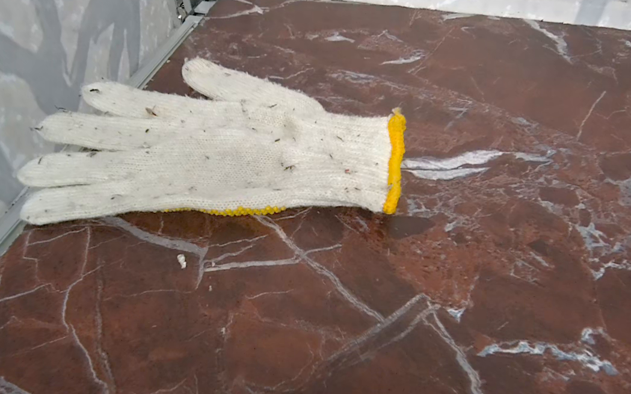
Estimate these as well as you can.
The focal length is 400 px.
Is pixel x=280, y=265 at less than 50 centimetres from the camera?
yes
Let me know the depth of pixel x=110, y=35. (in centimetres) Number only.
37.2
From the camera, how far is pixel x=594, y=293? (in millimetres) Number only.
198
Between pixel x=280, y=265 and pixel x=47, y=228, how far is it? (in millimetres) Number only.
136
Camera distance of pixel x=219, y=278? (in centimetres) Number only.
20.0
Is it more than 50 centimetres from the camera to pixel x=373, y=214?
no
